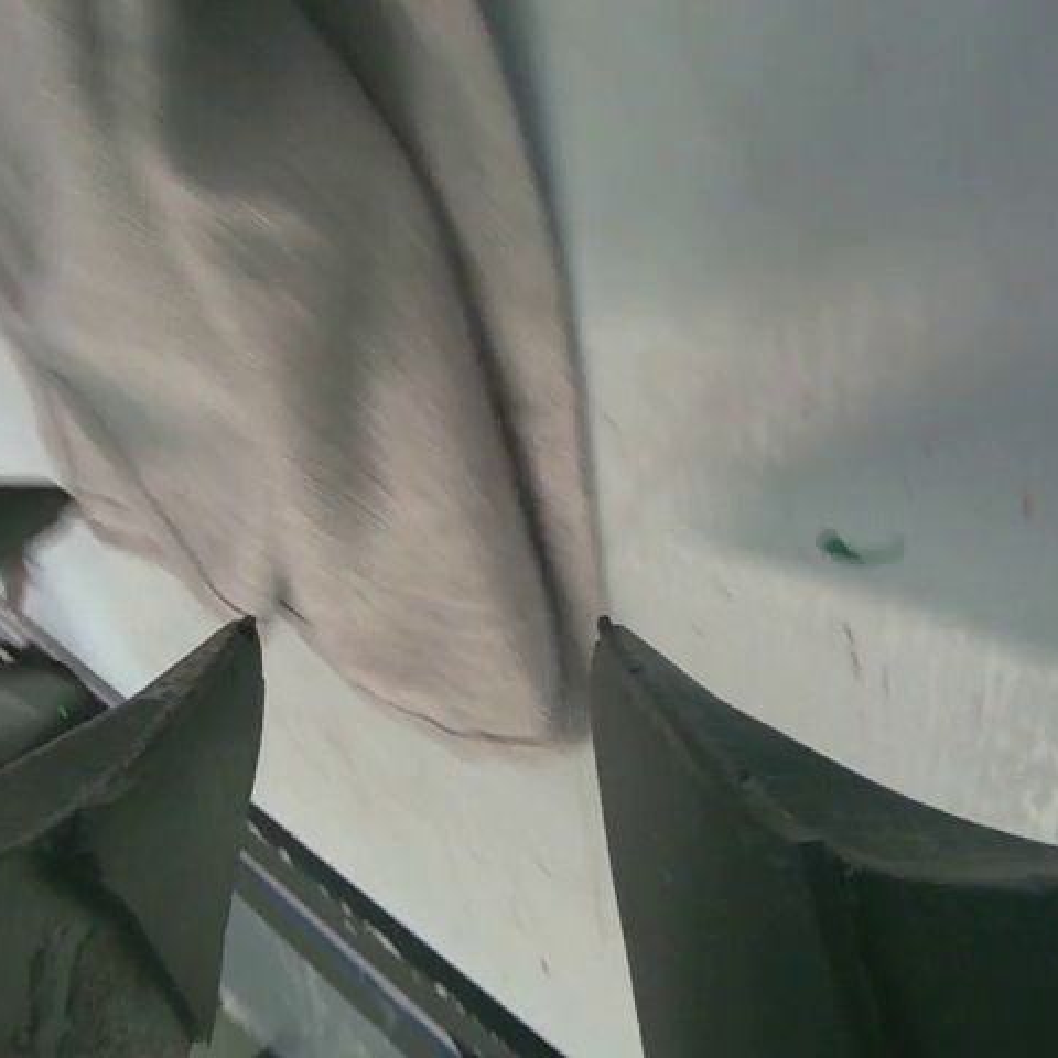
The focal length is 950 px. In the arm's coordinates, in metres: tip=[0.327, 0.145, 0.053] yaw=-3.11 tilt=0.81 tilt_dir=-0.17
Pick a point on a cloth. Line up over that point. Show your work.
Cloth: pixel (230, 170)
Where the gripper would land: (586, 518)
Offset right in the image ≈ -0.057 m
Offset up in the image ≈ 0.054 m
Image right, in the arm's axes = (cos(yaw), sin(yaw)) = (cos(-3.11), sin(-3.11)) = (-1.000, -0.032)
Image up, in the arm's axes = (-sin(yaw), cos(yaw)) = (0.032, -1.000)
Move = offset right × image right + offset up × image up = -0.057 × (-1.000, -0.032) + 0.054 × (0.032, -1.000) = (0.059, -0.052) m
Target = tip + move = (0.327, 0.145) + (0.059, -0.052) = (0.386, 0.093) m
Length of the move = √(0.059² + (-0.052)²) = 0.079 m
Lined up before moving (within 0.02 m)? 0.079 ≥ 0.02, so no
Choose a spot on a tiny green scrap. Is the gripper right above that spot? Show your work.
Tiny green scrap: pixel (858, 556)
Where the gripper would land: (586, 518)
Offset right in the image ≈ 0.045 m
Offset up in the image ≈ 0.022 m, after correcting for the viewing angle (in raw pixels, the point is below the landing spot)
Image right, in the arm's axes = (cos(yaw), sin(yaw)) = (cos(-3.11), sin(-3.11)) = (-1.000, -0.032)
Image up, in the arm's axes = (-sin(yaw), cos(yaw)) = (0.032, -1.000)
Move = offset right × image right + offset up × image up = 0.045 × (-1.000, -0.032) + 0.022 × (0.032, -1.000) = (-0.044, -0.023) m
Target = tip + move = (0.327, 0.145) + (-0.044, -0.023) = (0.283, 0.122) m
Length of the move = √((-0.044)² + (-0.023)²) = 0.050 m
Lined up (within 0.02 m)? 0.050 ≥ 0.02, so no
